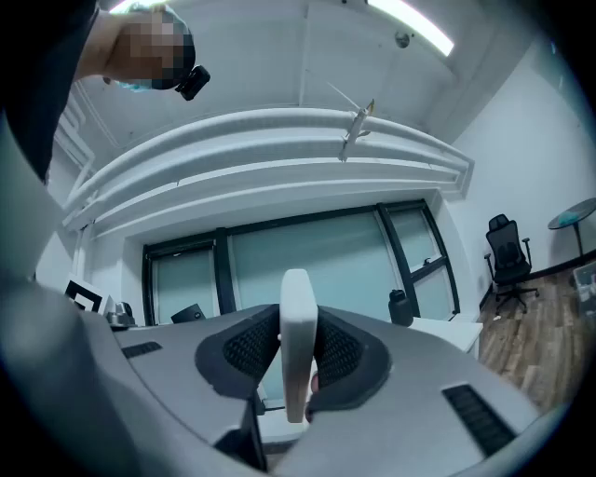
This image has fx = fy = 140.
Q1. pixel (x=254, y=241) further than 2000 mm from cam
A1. no

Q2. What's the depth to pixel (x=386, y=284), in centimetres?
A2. 123.3 cm

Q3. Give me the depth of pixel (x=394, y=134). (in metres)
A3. 0.802 m

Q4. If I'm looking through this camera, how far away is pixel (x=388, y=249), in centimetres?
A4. 133.6 cm

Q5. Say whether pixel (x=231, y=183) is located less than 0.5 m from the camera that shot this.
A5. no

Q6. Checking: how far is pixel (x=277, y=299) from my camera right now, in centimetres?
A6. 113.3 cm

